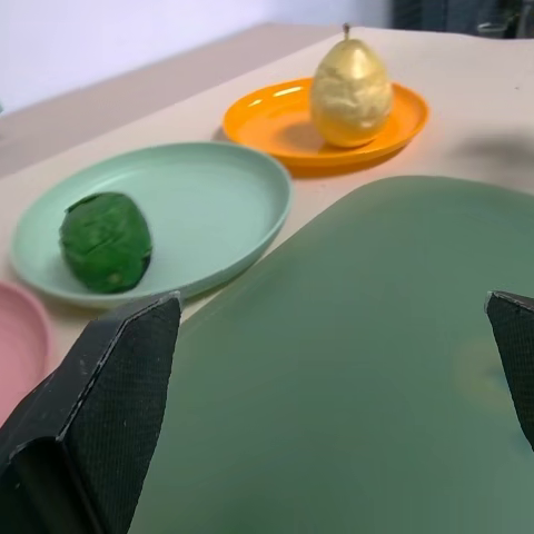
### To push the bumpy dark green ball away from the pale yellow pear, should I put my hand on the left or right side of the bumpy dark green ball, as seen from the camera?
right

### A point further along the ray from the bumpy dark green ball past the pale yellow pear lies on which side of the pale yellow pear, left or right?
right

